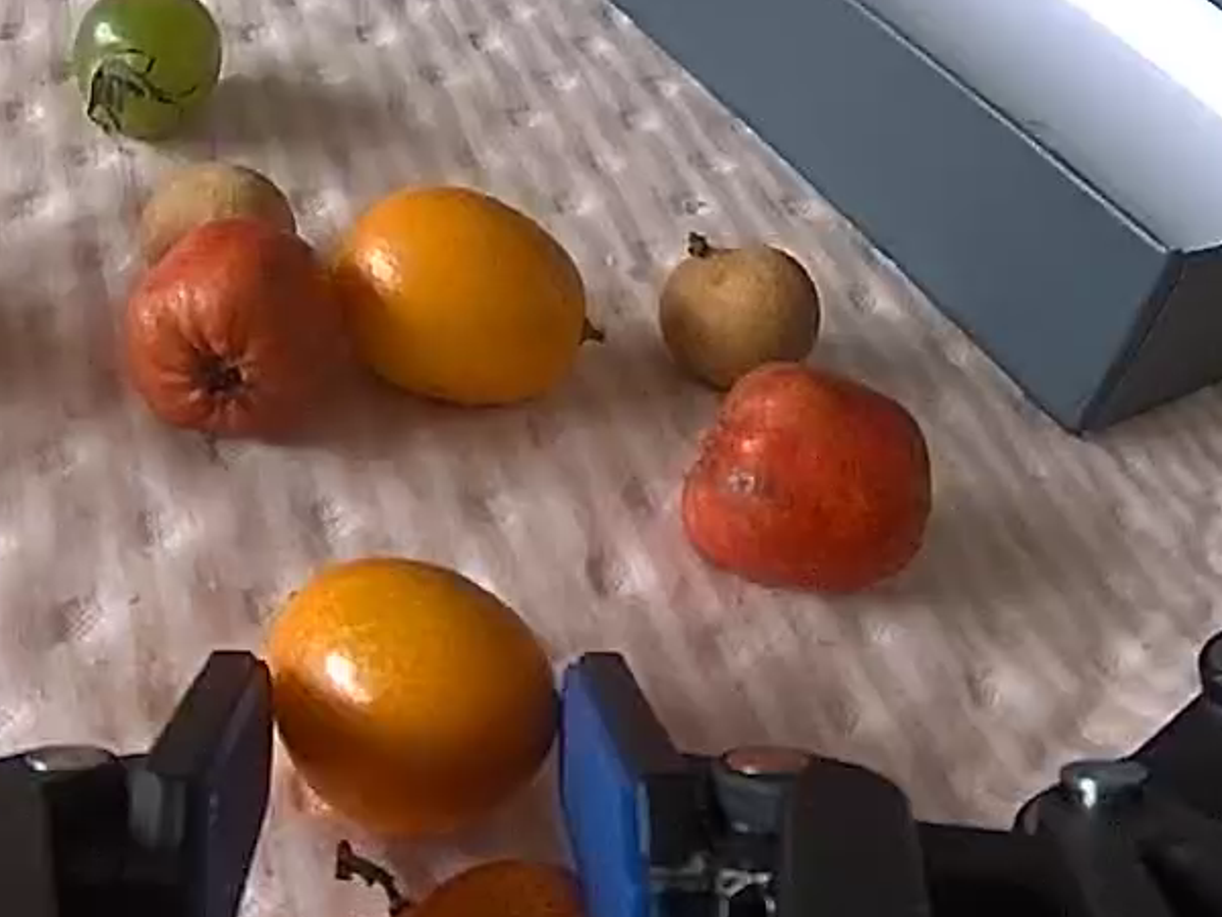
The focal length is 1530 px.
Suppose the red fruit at (x=805, y=477) leans over sideways onto the yellow-orange fruit at (x=465, y=294). Which side of the red fruit at (x=805, y=477) should be propped, left or right, camera's view? left
Looking from the camera, where would a wedge on the red fruit at (x=805, y=477) stop it from drifting sideways into the yellow-orange fruit at (x=465, y=294), right or left? left
If y counts upward from the bottom of the image, does max(y of the green tomato at (x=143, y=54), y of the red fruit at (x=805, y=477)) equal the y of the green tomato at (x=143, y=54)? yes
Tapping the green tomato at (x=143, y=54) on its left edge sends it which way, toward the centre or away from the centre of the image? toward the centre
